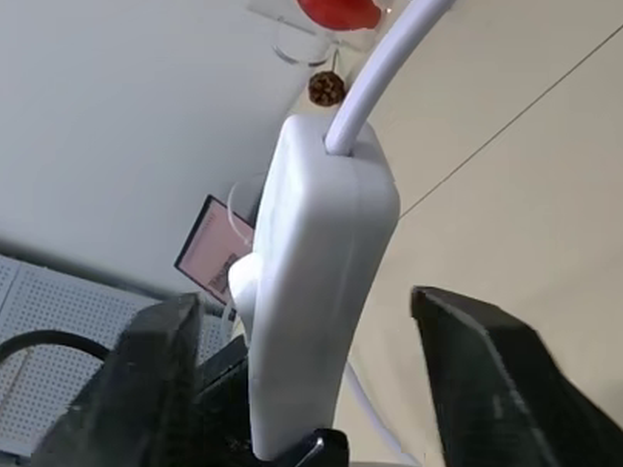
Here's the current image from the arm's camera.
How far back from the lens is the spot at x=264, y=270 in centimetres?

8.6 cm.

Estimate how far from the lens the spot at x=455, y=157 is. In centimetres, please.

36.6 cm.

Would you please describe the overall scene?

A white, box-shaped device with a thick white cord coming out of its end stands out in the middle of a tilted view, with dark gripper fingers on either side. Behind it are a pale beige surface and a light grey area. A small brown round item, a pink panel with a dark border and a perforated white panel can also be seen.

Is the spot at x=148, y=102 further away from the camera than the point near x=318, y=281? (yes/no)

Yes.

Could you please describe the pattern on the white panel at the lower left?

It is covered with a regular grid of small dark dots that look like holes.

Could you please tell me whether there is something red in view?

Yes, there is a red object near the top edge of the photo.

